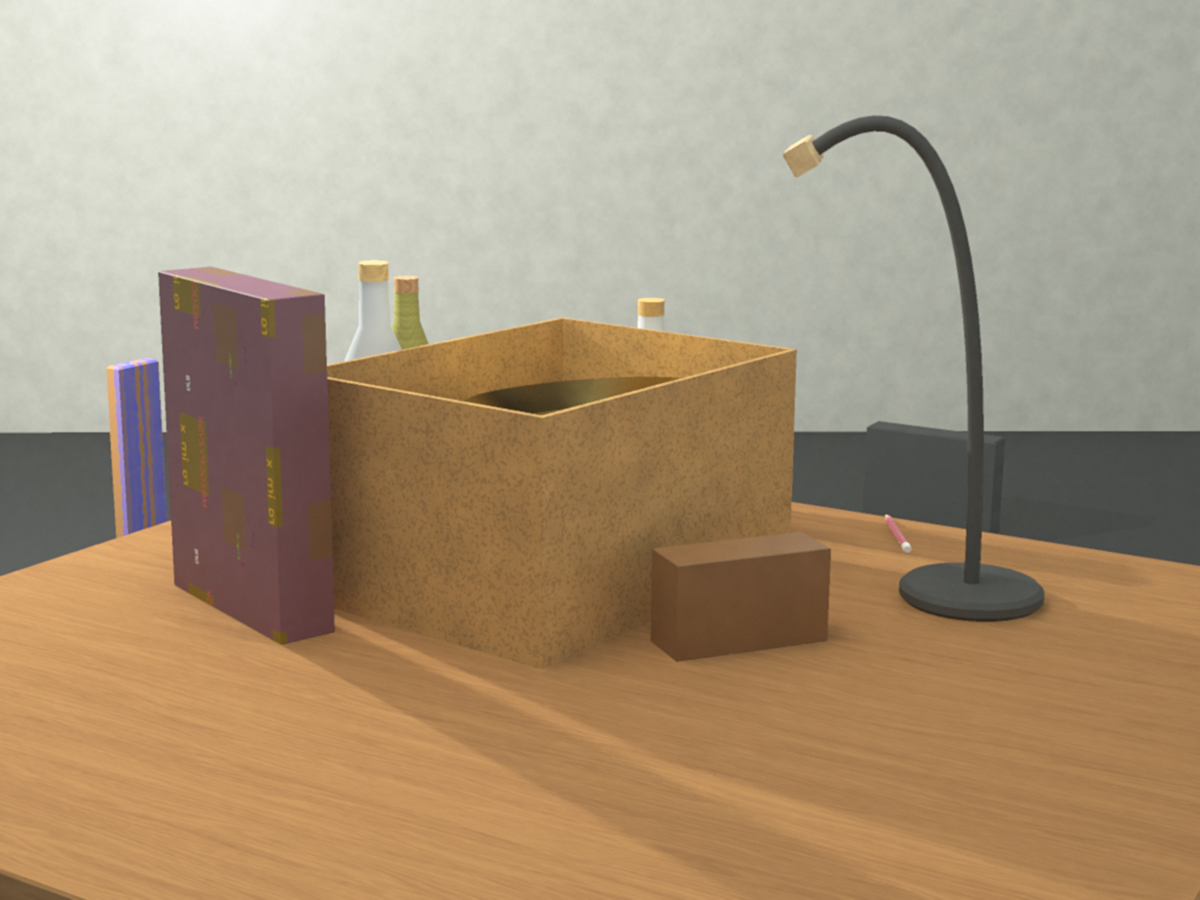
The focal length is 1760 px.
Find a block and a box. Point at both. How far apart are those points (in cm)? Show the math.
Block: at (739, 595), depth ≈ 152.9 cm
Box: at (249, 448), depth ≈ 154.6 cm
Offset across the image ≈ 44.7 cm
Depth offset = 154.6 - 152.9 = 1.7 cm
Total distance = √(offset across the image² + depth offset²) = √(44.7² + 1.7²) = 44.7 cm
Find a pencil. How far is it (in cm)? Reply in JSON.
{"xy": [898, 534], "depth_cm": 187.5}
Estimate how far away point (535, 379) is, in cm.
190.5
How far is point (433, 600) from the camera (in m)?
1.566
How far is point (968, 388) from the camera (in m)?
1.639
